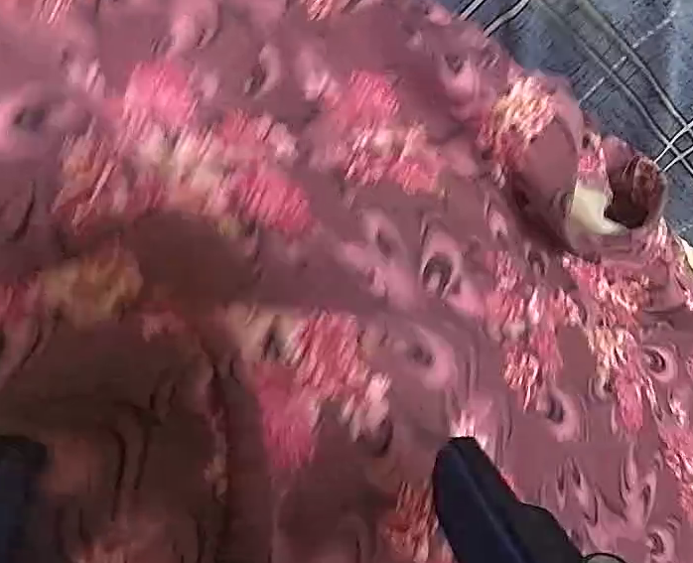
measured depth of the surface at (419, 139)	21.8 cm.
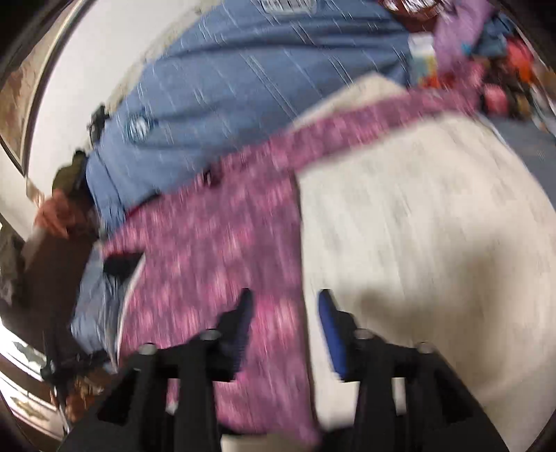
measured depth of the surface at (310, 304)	20.0 cm.
